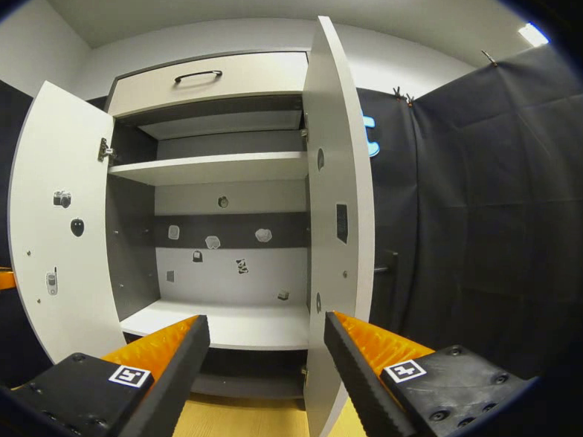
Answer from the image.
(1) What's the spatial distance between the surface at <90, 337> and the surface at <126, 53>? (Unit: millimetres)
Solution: 1708 millimetres
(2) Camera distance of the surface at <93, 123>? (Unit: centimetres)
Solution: 36.4 centimetres
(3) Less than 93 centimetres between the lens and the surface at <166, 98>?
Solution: Yes
